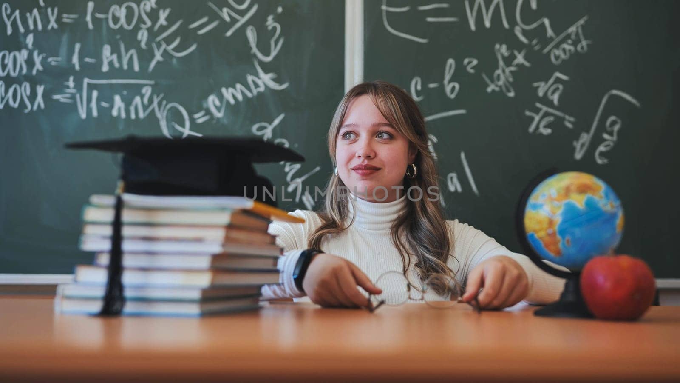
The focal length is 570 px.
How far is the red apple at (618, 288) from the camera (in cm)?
72.7
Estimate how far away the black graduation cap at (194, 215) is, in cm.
75.0
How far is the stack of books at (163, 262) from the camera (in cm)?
71.0
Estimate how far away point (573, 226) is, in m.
0.817
